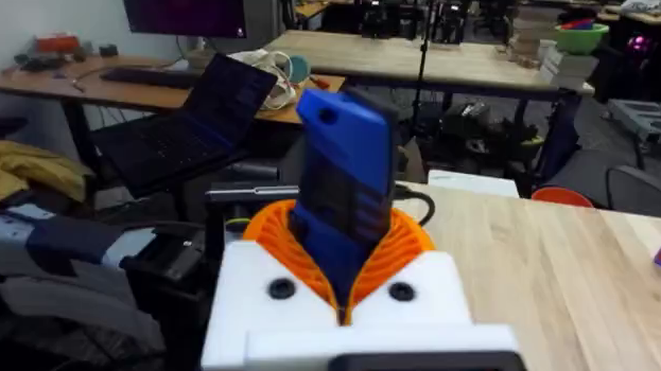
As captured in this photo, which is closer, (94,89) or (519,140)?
(94,89)

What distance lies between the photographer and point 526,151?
98.26 inches

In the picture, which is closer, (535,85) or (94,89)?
(94,89)

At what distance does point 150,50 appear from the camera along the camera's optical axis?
8.100 feet

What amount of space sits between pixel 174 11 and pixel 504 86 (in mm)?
1647

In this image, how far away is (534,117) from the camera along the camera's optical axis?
123.52 inches

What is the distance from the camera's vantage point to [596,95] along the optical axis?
3.83 meters

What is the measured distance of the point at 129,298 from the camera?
0.37 m

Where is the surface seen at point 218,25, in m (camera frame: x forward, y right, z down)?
(1.728, -0.502, -0.715)

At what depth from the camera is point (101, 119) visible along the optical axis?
2320 millimetres

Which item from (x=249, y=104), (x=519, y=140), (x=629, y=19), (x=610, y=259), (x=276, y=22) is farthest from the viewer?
(x=629, y=19)

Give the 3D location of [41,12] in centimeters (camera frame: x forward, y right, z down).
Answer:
(177.9, -132.6, -79.9)

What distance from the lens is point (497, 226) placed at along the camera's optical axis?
0.76 meters

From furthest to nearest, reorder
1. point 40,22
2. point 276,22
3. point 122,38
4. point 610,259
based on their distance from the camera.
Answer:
point 276,22 → point 122,38 → point 40,22 → point 610,259

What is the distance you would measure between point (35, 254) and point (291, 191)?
282mm

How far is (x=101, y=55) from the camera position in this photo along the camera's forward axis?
1.88 meters

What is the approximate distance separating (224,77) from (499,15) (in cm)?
439.4

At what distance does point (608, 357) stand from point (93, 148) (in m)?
2.47

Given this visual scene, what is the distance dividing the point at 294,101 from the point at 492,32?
3.97 m

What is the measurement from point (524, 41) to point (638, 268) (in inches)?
78.50

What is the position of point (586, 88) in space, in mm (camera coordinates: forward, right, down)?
(1871, 1242, -473)

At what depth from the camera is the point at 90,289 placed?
38.3 centimetres

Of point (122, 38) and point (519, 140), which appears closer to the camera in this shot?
point (122, 38)
